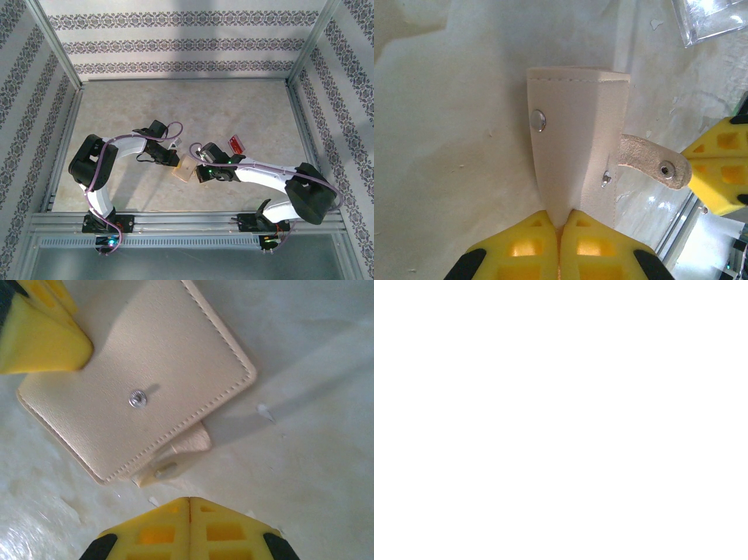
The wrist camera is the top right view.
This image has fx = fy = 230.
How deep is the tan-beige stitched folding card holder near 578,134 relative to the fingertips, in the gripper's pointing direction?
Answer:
11mm
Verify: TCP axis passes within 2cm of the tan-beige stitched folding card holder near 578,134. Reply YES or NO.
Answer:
NO
